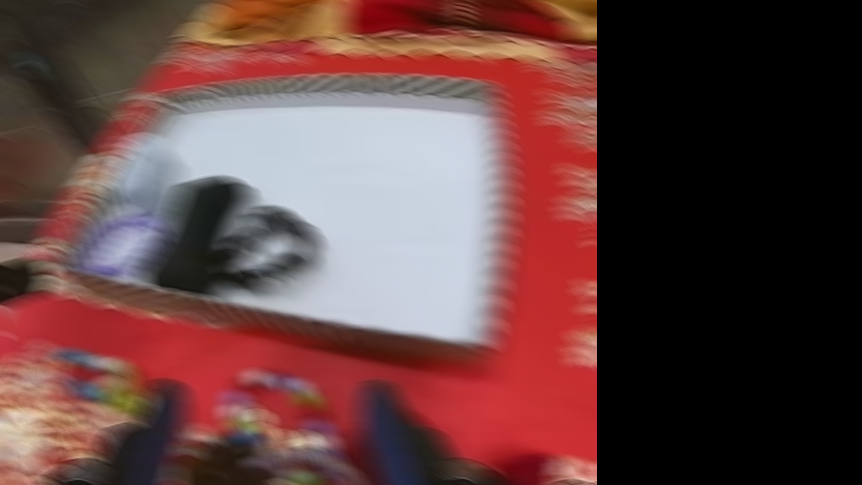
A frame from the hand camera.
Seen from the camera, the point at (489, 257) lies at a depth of 241 mm.
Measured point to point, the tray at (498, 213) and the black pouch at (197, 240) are 201 mm apart.
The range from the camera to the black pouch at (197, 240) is 281 mm.
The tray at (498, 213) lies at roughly 239 mm from the camera.
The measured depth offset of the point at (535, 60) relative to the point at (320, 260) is 86 mm.
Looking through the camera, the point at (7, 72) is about 921 mm away.
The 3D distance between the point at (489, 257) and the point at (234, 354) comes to 174 mm.
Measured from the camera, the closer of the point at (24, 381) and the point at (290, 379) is the point at (290, 379).
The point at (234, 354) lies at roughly 256 mm from the camera.
